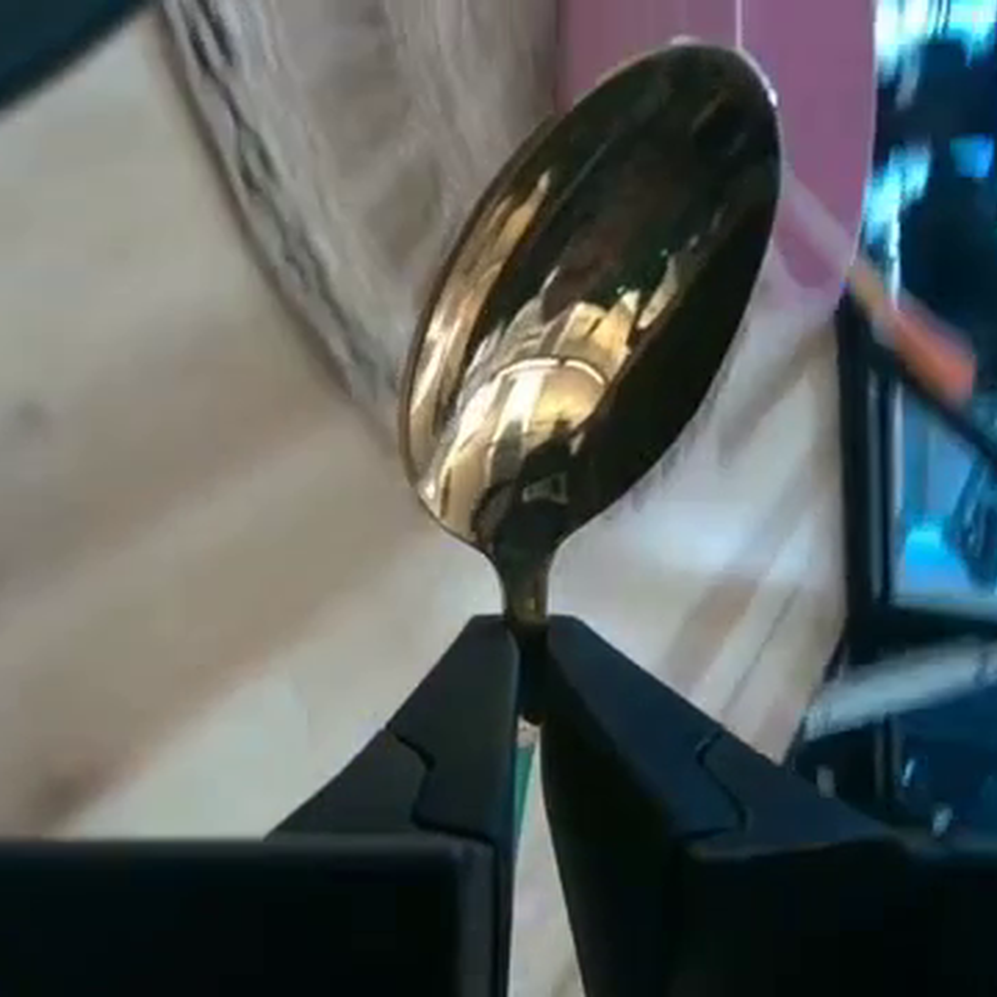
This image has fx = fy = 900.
Q: How much does the spoon @ [580, 328] measure along its longest side? Roughly is fine. Tell me briefly.
A: Somewhere around 6 centimeters.
